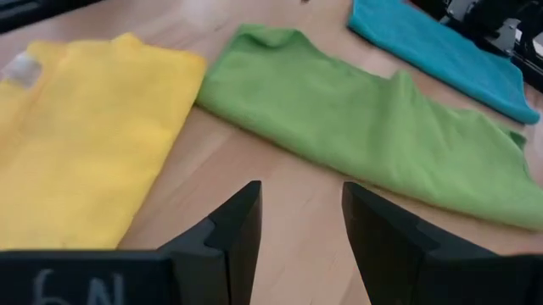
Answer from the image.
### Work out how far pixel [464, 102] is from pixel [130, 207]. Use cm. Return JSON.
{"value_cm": 41}

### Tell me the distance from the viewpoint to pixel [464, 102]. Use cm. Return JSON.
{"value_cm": 36}

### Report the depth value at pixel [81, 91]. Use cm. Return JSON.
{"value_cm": 19}

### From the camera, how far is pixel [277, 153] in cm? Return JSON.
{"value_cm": 23}

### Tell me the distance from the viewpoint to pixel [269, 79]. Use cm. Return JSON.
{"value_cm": 26}

